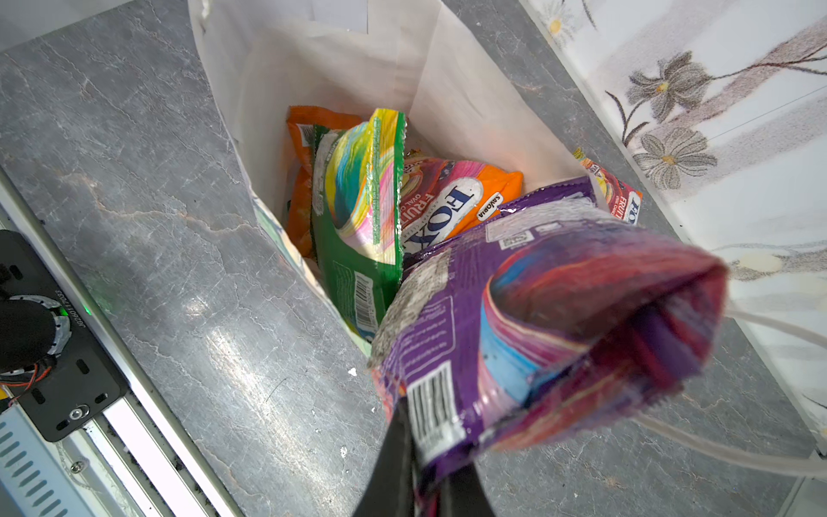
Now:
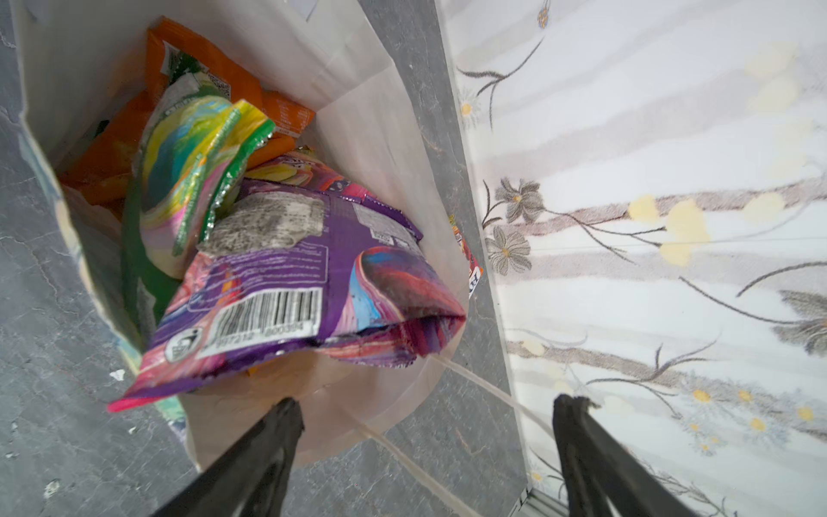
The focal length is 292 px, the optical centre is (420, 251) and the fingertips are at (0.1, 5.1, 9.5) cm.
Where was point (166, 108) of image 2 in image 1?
[324, 158]
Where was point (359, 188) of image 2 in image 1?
[464, 163]
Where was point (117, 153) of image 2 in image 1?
[301, 217]
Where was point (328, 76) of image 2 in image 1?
[402, 72]
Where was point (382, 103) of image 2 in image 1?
[448, 57]
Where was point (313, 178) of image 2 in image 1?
[424, 176]
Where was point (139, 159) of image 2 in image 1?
[322, 201]
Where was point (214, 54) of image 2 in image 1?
[325, 114]
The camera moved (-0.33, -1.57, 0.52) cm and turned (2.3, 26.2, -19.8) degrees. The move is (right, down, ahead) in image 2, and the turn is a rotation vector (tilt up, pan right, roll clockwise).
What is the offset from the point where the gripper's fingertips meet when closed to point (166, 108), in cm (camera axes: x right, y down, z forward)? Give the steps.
Same point in image 1: (324, 158)
Lens distortion: small, but non-square pixels can throw off triangulation
Depth ≈ 14.6 cm
Right of the camera ≈ -12.8 cm
Down from the camera ≈ -6.6 cm
Offset = (right, down, depth) - fingertips = (-12.8, -6.6, 14.6) - (0.1, 5.1, 9.5) = (-12.9, -11.7, 5.1) cm
Between the fingers? no
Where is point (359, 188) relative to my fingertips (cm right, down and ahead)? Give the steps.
Same point in image 1: (464, 163)
Lens distortion: small, but non-square pixels can throw off triangulation
Depth ≈ 22.7 cm
Right of the camera ≈ -4.7 cm
Down from the camera ≈ -4.5 cm
Offset = (right, down, depth) - fingertips = (-4.7, -4.5, 22.7) - (0.1, 5.1, 9.5) = (-4.8, -9.6, 13.2) cm
Between the fingers? no
